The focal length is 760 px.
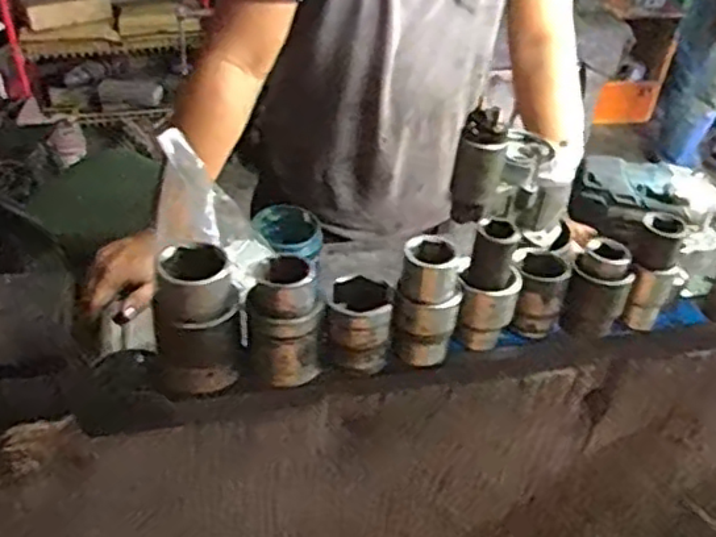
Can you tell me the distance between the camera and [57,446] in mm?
351

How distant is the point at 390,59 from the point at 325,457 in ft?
2.498

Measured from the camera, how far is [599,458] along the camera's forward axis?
1.503 ft

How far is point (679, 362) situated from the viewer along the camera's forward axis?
416 mm

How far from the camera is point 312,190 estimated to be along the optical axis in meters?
1.240

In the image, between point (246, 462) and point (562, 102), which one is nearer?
point (246, 462)

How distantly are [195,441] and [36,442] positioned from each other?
7.2 centimetres

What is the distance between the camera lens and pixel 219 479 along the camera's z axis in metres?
0.385

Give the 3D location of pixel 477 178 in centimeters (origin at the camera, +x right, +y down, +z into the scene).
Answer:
(13.1, -9.9, 83.0)

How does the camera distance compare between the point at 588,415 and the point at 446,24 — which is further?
the point at 446,24

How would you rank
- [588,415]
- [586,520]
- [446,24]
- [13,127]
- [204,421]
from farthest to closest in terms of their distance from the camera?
[13,127], [446,24], [586,520], [588,415], [204,421]

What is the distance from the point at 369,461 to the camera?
406 mm

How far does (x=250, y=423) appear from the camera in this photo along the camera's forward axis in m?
0.367

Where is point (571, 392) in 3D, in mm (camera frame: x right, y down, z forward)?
(116, 67, 408)

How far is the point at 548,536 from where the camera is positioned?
1.676 feet

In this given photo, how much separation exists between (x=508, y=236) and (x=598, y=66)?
2.665 meters

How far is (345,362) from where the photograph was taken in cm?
35.0

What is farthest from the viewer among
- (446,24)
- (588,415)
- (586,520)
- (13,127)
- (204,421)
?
(13,127)

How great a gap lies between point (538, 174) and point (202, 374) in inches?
25.04

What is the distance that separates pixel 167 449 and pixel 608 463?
0.269 m

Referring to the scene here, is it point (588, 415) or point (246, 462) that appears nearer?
point (246, 462)

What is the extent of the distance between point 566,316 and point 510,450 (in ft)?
0.312

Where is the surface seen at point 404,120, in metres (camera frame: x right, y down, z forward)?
(0.068, -0.216, 1.102)
